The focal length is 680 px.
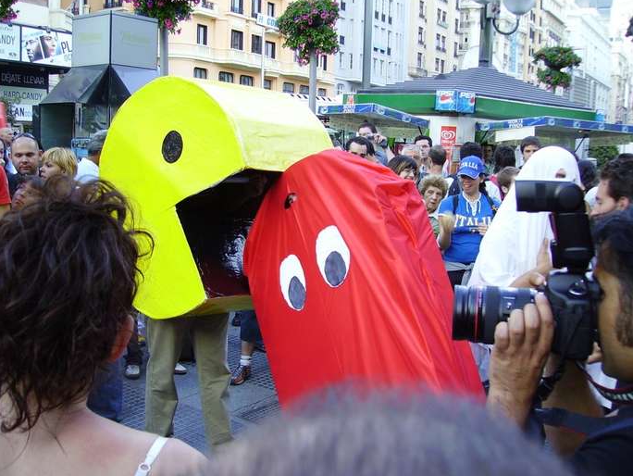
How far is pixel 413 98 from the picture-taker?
58.3 feet

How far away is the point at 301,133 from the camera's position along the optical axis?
3078mm

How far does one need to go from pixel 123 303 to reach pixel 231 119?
1544 millimetres

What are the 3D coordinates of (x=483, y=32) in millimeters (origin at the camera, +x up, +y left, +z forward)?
(4080, -3325, 13512)

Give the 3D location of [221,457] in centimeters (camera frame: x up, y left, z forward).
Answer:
(-17, 7, 52)

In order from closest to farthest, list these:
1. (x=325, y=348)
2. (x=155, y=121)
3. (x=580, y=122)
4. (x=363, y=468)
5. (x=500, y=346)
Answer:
(x=363, y=468), (x=500, y=346), (x=325, y=348), (x=155, y=121), (x=580, y=122)

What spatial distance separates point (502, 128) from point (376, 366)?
53.0 ft

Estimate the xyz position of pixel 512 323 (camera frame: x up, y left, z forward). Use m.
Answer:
(-0.21, -0.48, 1.65)

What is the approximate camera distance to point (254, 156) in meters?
2.85

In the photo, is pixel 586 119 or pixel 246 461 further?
pixel 586 119

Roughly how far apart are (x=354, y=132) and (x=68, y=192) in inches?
686

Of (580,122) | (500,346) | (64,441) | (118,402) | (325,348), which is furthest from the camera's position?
(580,122)

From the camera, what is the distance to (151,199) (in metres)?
3.20

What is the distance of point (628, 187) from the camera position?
3414 mm

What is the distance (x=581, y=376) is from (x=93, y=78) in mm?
9629

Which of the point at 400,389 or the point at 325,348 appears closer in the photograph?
the point at 400,389

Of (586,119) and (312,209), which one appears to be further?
(586,119)

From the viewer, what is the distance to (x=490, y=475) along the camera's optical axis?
1.48 feet

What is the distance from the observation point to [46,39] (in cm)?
2810

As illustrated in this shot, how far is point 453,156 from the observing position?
1647 cm

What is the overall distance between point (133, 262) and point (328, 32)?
14707 millimetres

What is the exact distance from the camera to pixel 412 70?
64543mm

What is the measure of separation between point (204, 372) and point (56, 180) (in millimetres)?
2459
